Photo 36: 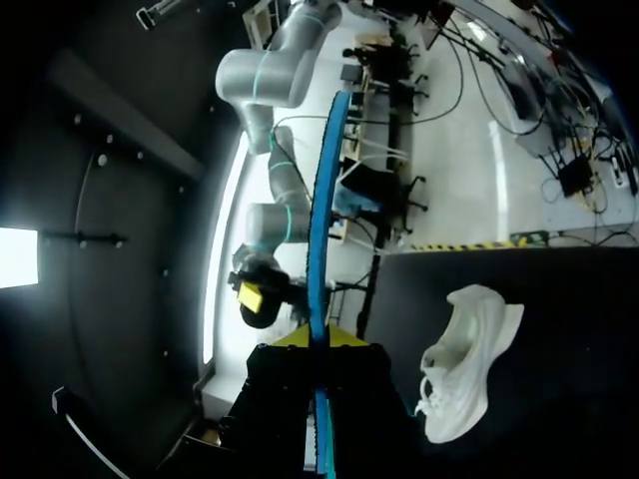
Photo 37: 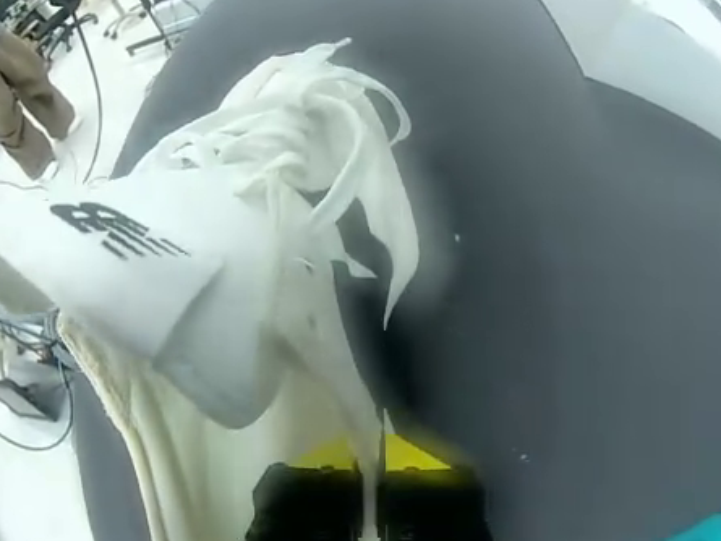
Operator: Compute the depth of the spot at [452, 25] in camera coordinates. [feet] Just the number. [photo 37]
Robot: 0.8
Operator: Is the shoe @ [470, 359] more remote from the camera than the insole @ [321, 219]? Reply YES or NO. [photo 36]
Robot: YES.
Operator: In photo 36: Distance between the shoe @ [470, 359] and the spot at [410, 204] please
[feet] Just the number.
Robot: 7.4
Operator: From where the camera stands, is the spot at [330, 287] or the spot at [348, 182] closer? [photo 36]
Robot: spot at [348, 182]
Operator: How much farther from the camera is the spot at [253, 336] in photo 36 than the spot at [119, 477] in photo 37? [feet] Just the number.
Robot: 9.9
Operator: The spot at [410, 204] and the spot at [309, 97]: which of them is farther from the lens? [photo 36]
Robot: spot at [309, 97]
